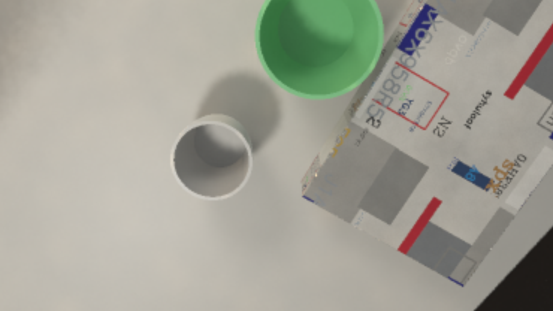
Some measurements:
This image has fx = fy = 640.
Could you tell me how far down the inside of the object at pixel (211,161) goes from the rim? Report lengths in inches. 2
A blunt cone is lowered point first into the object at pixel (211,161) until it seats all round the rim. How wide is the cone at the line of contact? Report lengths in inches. 2
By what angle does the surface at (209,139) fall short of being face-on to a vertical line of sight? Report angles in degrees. 0
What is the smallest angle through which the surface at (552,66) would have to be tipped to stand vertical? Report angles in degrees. 90
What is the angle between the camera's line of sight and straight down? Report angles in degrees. 15
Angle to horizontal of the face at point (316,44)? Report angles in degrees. 0
